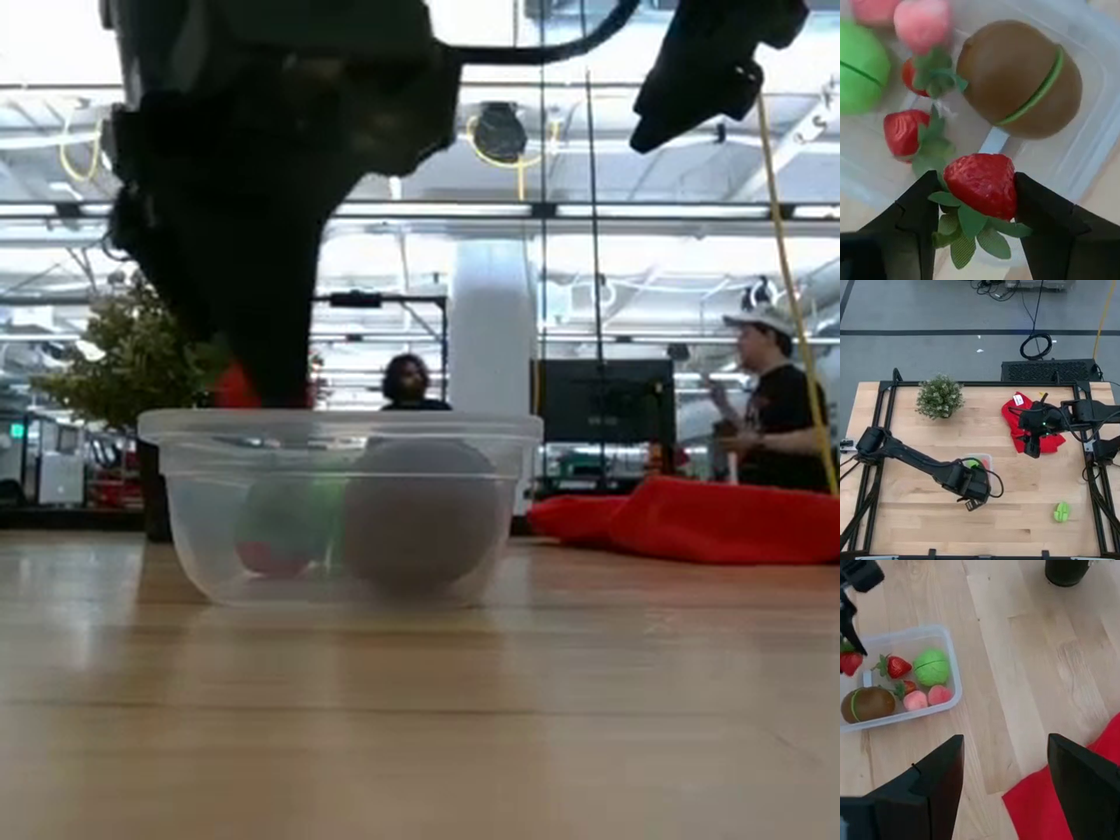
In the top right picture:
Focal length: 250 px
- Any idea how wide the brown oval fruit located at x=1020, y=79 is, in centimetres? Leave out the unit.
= 6.2
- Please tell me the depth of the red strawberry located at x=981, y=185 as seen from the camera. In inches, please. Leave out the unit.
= 3.5
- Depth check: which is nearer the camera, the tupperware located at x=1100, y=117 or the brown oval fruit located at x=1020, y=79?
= brown oval fruit
